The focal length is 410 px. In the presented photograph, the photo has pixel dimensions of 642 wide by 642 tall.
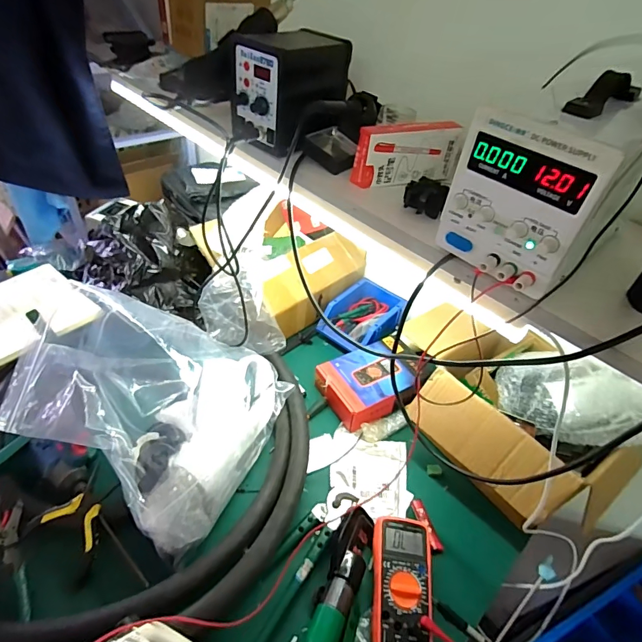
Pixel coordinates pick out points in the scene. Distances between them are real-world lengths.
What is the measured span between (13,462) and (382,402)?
0.598 m

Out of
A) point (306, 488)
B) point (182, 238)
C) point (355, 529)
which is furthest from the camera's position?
point (182, 238)

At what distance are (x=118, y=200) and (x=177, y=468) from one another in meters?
0.790

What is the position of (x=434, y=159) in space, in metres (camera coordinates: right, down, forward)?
(0.161, -0.227, 0.584)

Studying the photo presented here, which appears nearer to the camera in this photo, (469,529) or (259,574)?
(259,574)

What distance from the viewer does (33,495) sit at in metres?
0.611

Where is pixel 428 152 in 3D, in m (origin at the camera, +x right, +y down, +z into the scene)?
(0.149, -0.233, 0.573)

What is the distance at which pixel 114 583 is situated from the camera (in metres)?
0.575

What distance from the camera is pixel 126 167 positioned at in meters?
1.285

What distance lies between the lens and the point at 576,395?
60.2cm

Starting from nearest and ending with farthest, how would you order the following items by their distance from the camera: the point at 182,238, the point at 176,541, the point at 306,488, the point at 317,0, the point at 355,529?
the point at 176,541
the point at 355,529
the point at 306,488
the point at 317,0
the point at 182,238

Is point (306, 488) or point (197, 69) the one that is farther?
point (306, 488)

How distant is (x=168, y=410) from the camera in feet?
2.236

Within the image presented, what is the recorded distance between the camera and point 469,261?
446 mm

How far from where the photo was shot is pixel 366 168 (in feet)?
1.818

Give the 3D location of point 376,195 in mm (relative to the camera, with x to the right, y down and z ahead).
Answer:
(76, -172, 566)

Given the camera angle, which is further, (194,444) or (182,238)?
(182,238)

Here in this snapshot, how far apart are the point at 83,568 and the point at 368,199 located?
0.639 metres

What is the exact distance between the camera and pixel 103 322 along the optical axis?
756 millimetres

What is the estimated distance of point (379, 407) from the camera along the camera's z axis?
777 millimetres

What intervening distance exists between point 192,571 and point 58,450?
0.924 feet

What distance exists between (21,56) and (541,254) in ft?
3.259

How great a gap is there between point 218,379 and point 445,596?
0.482 metres
